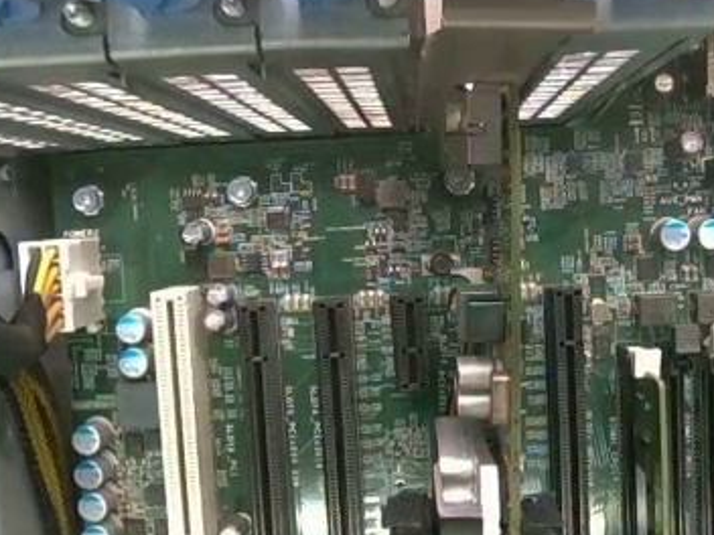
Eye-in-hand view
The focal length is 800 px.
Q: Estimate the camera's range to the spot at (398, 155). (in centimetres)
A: 21.4 centimetres
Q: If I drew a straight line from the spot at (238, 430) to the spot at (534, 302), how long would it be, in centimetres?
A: 8.8 centimetres
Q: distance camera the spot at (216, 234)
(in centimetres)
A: 21.9 centimetres
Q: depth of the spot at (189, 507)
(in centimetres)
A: 21.2 centimetres
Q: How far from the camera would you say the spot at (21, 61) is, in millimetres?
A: 110 millimetres
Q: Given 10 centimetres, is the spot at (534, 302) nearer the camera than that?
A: no
